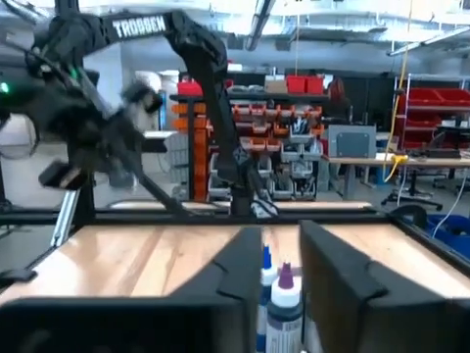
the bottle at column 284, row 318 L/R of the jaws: Right.
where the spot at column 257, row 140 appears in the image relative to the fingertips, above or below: Above.
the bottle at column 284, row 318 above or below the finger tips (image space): Below.
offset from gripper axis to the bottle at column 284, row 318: 2 centimetres to the right, then 17 centimetres down.
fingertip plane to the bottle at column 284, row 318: 13 centimetres.
